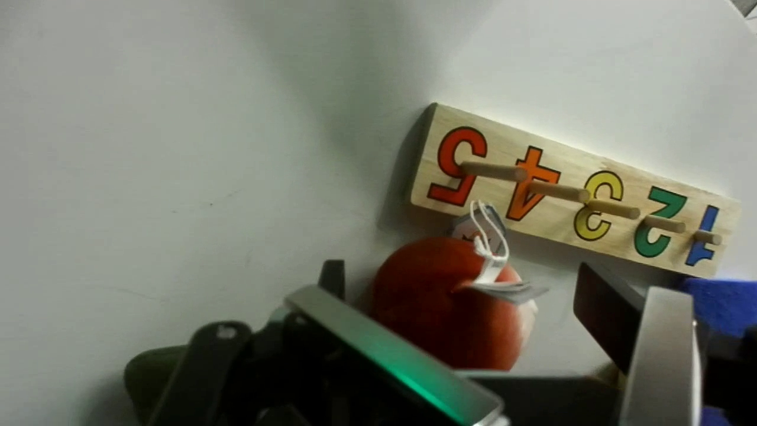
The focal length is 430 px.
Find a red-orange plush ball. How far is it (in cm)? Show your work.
Location: (458, 323)
Opposite edges: (387, 259), (522, 341)
Size in the image = √((522 - 387)² + (341 - 259)²) = 158 px
Actual size ≈ 6.9 cm
Distance from the camera = focal length × actual size / size in the image = 430 × 6.9 / 158 = 18.8 cm
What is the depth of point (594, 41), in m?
0.24
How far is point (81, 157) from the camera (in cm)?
19.9
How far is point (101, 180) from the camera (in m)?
0.20
